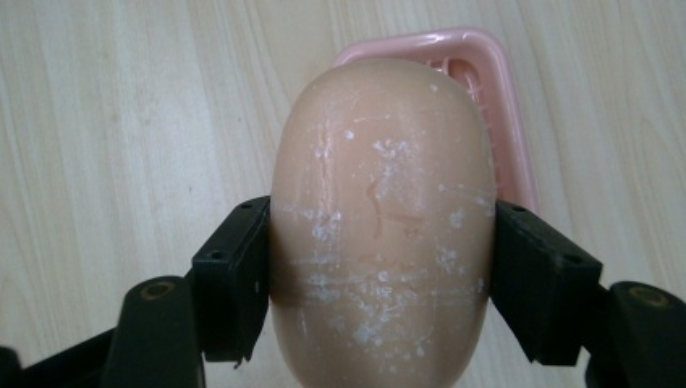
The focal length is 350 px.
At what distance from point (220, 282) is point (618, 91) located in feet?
0.767

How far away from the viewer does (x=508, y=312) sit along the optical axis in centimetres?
7.9

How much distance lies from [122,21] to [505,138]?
0.704 ft

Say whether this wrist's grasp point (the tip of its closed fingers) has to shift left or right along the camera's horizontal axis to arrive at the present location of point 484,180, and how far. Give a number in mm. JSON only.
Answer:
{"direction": "right", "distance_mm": 22}

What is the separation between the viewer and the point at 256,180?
190 mm

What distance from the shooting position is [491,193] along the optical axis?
0.079 m

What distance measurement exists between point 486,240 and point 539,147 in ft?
0.472

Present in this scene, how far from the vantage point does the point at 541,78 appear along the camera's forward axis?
19.6 cm

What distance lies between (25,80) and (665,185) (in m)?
0.357

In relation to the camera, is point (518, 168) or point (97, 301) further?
point (97, 301)

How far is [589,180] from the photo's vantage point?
19.3 cm

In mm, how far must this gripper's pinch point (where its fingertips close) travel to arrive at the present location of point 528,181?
89

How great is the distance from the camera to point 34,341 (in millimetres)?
182

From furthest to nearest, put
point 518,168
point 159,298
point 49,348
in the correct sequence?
1. point 49,348
2. point 518,168
3. point 159,298

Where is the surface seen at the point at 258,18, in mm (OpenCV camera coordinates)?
(-47, -99, 197)

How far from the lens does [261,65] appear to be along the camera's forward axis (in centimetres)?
19.5

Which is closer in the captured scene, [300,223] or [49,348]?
[300,223]

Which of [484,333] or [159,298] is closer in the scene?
[159,298]

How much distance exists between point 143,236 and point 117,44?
0.108 meters

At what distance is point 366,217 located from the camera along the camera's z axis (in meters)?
0.069

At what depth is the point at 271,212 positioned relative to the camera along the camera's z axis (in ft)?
0.264

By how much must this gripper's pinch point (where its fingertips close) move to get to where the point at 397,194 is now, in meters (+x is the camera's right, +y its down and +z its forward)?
(0.002, -0.006, -0.044)

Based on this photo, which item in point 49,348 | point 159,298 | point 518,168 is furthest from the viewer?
point 49,348

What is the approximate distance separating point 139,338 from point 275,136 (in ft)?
0.492

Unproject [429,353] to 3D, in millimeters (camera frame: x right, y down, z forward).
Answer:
(18, 33, 72)

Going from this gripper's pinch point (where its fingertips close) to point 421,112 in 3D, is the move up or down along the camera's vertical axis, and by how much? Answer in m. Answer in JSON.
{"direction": "up", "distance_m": 0.023}

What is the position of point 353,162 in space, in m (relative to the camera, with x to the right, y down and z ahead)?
(0.002, -0.006, 0.071)
